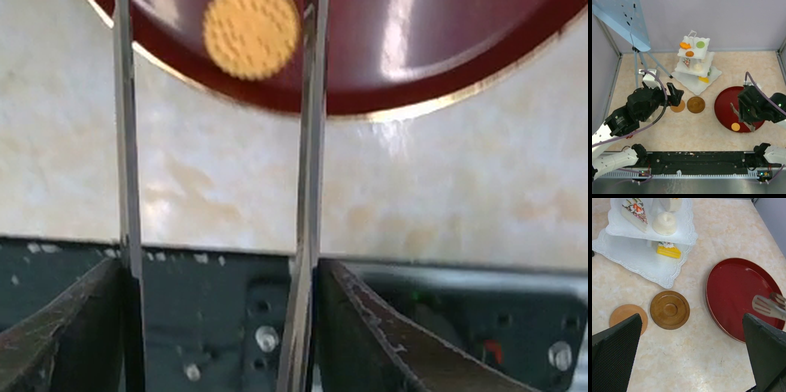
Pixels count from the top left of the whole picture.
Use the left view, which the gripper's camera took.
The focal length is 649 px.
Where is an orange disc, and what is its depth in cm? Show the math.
Location: (250, 27)
Edge pixels: (202, 28), (300, 28)
Span in pixels = 300 - 202 = 98 px
True span ~ 4.8 cm
Depth = focal length * true span / span in pixels = 649 * 4.8 / 98 = 31.8 cm
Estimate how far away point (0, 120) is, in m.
0.36
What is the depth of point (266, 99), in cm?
32.9
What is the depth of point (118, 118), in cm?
35.0
